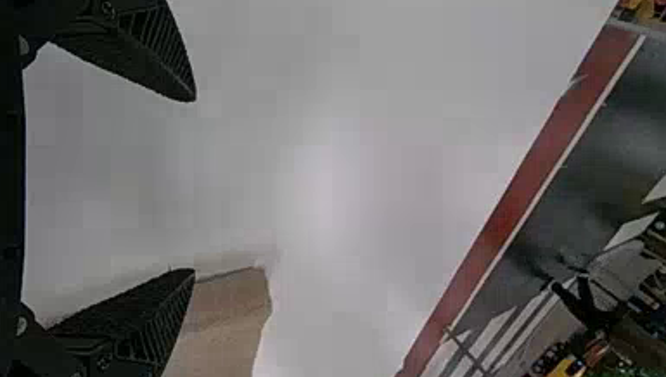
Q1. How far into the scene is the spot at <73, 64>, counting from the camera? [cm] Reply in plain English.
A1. Maybe 19.1cm.

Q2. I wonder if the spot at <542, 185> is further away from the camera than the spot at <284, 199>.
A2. yes

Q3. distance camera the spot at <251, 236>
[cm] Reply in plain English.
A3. The depth is 32.7cm.

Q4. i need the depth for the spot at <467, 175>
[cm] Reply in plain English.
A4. It's 46.5cm away.

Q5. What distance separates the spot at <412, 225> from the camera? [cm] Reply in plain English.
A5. About 46.3cm from the camera.

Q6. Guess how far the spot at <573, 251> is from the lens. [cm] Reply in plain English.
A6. The depth is 460.2cm.

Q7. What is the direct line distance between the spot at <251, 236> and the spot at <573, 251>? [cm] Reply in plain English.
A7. It comes to 531.9cm.

